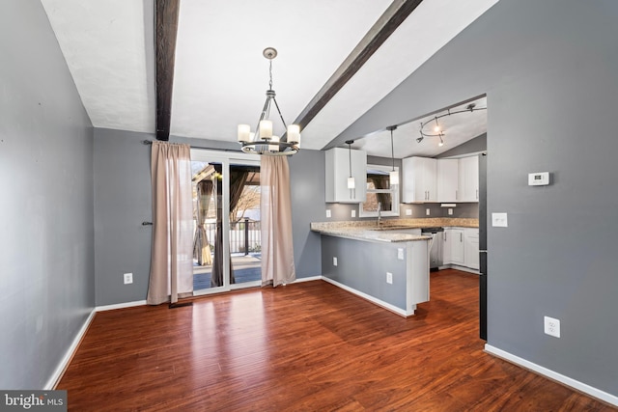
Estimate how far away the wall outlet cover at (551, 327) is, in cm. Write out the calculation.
Opposite edges: (552, 317), (552, 336)
Real span ≈ 14.4 cm
Apparent span = 336 - 317 = 19 px
Focal length ≈ 270 px
Distance = focal length × real span / apparent span = 270 × 14.4 / 19 = 204.6 cm
